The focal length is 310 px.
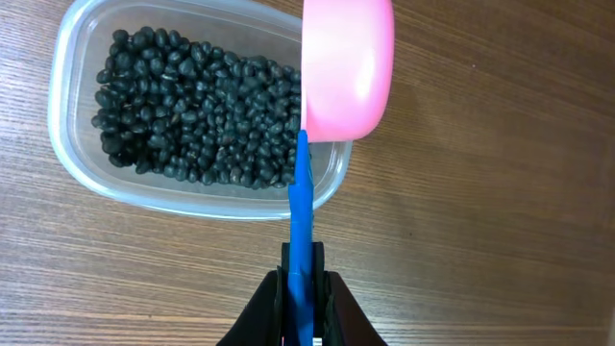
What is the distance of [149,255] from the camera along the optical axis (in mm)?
235

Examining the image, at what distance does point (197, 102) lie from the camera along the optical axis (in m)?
0.204

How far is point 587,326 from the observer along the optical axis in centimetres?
36.3

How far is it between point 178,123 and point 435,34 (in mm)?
239

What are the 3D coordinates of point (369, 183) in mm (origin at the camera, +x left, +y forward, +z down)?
(-58, 277, 9)

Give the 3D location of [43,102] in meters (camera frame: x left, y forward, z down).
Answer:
(0.178, 0.210, -0.048)

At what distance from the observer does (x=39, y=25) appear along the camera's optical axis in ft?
0.678

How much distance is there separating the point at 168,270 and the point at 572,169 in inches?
16.53

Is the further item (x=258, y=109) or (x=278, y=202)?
(x=258, y=109)

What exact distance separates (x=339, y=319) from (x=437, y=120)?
0.877 ft

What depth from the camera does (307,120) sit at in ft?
0.381

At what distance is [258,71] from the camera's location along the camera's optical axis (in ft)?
0.693

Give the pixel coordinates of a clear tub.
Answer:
[83, 178]

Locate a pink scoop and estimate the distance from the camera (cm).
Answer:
(348, 66), 10.7 cm

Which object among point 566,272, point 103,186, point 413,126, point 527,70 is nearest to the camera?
point 103,186

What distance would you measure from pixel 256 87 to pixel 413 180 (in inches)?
6.61

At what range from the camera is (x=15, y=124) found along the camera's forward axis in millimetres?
207

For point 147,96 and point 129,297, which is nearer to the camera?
point 147,96

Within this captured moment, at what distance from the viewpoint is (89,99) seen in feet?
0.552
